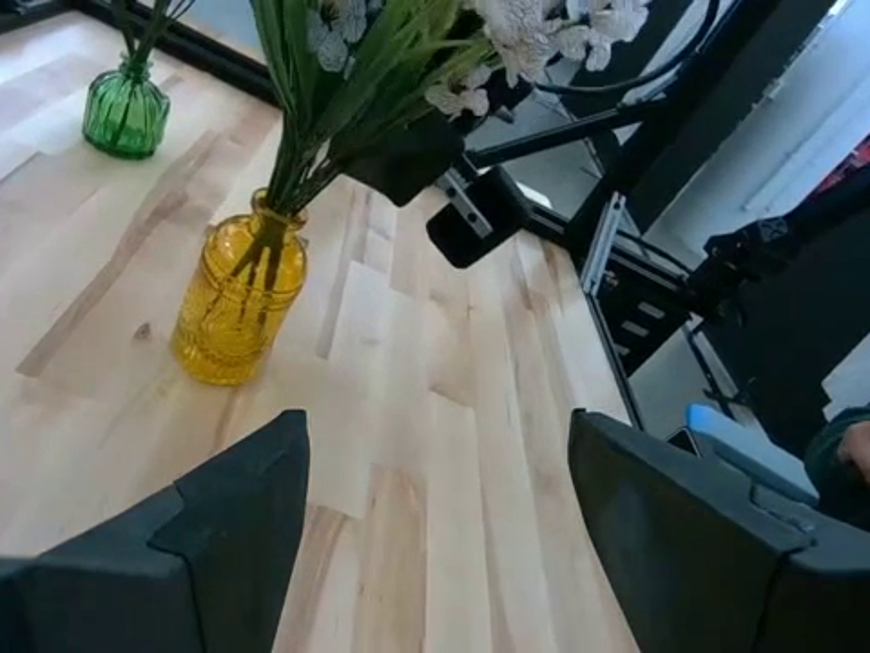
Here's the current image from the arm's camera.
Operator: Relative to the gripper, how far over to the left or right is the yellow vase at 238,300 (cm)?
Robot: left 9.9cm
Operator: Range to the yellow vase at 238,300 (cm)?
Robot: 33.9cm
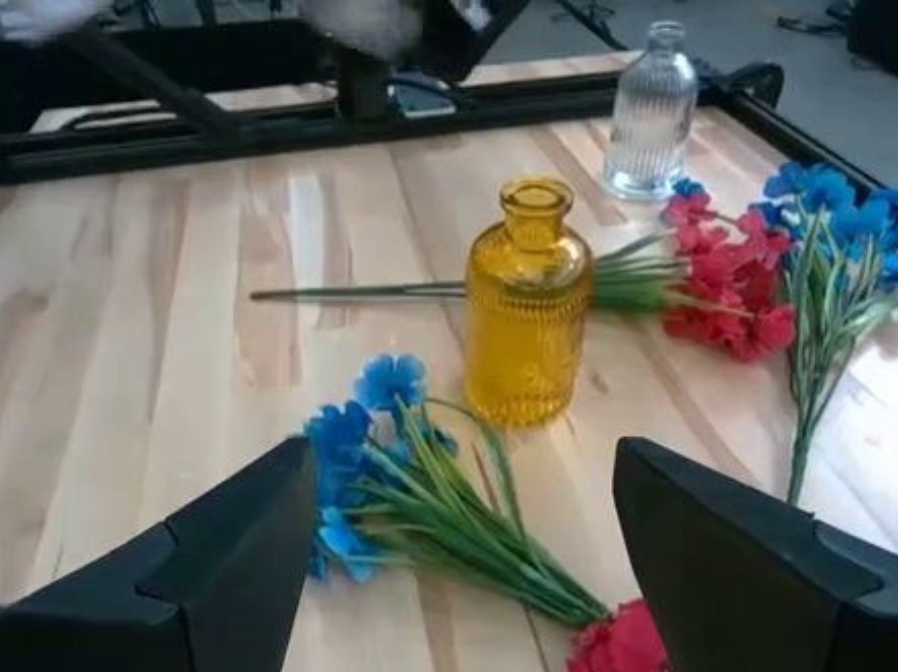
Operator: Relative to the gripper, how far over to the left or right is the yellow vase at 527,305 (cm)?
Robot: right 4.1cm
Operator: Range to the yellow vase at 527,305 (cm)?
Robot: 31.7cm
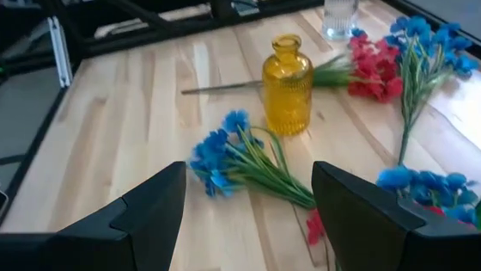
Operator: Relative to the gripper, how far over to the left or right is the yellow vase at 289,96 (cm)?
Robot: right 6.3cm
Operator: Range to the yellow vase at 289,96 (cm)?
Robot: 34.6cm
